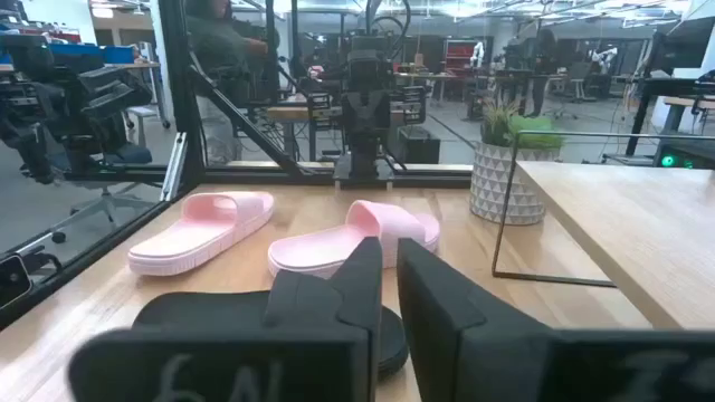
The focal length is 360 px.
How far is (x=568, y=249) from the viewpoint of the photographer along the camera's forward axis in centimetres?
51.6

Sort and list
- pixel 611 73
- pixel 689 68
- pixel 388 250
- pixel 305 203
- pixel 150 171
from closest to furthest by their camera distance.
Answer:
1. pixel 388 250
2. pixel 305 203
3. pixel 150 171
4. pixel 689 68
5. pixel 611 73

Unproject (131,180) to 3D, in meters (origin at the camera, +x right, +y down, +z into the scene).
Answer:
(-0.481, -0.038, 0.770)

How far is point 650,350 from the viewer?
0.113 feet

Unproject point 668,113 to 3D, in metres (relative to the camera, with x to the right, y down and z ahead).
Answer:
(2.583, -0.702, 2.977)

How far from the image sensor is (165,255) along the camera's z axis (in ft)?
1.35

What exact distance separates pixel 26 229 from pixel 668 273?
276.3cm

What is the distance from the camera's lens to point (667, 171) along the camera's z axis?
1.159 ft

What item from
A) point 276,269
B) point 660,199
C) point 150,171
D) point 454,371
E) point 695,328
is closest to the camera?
point 454,371

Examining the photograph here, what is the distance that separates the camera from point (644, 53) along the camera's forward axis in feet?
10.49

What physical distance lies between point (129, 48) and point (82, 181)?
128.91 inches

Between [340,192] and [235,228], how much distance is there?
0.26m

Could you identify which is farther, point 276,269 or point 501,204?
point 501,204

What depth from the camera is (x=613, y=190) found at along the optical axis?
1.003 ft

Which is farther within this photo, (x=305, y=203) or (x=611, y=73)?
(x=611, y=73)

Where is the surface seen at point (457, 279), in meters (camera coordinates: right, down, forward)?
(0.021, 0.017, 0.075)

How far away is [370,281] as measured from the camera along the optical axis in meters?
0.07

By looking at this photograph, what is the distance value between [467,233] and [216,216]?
0.38 m

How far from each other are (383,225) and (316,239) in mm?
91

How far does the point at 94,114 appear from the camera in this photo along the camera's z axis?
0.72m

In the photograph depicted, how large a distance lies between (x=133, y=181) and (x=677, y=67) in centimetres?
400.0

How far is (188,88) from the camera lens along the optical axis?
0.69 meters

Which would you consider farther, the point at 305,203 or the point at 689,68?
the point at 689,68
